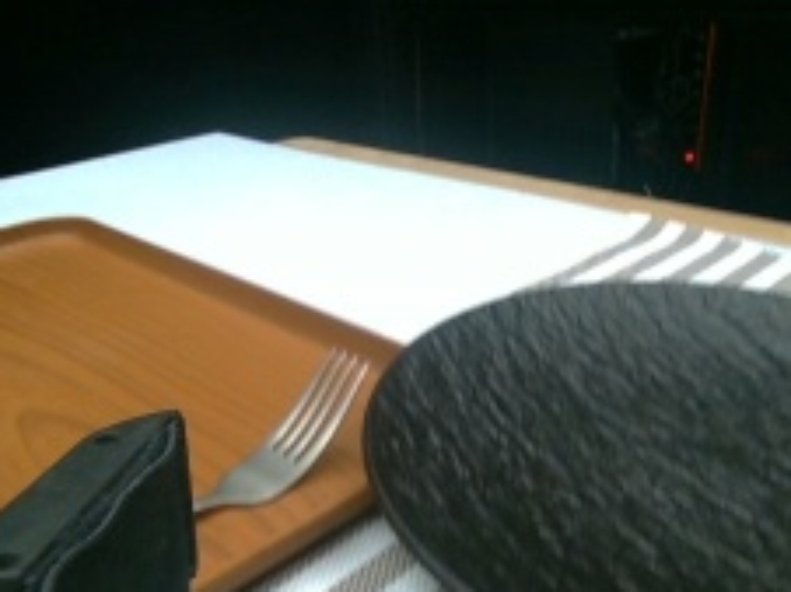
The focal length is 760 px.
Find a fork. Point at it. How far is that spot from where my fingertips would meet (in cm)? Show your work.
Where the fingertips would meet: pixel (485, 447), depth ~ 11.2 cm
Fork: pixel (253, 481), depth ~ 24.7 cm
Ahead = object depth - fingertip depth = 24.7 - 11.2 = 13.5 cm
Right of the fingertips ~ -6.4 cm
Down from the fingertips ~ 1.9 cm
Total distance = sqrt(ahead**2 + right**2 + down**2) = sqrt(13.5**2 + (-6.4)**2 + 1.9**2) = 15.1 cm
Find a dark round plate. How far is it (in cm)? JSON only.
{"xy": [589, 422], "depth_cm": 24.7}
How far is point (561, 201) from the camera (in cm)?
51.4
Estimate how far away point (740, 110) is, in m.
1.756
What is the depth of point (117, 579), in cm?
7.5
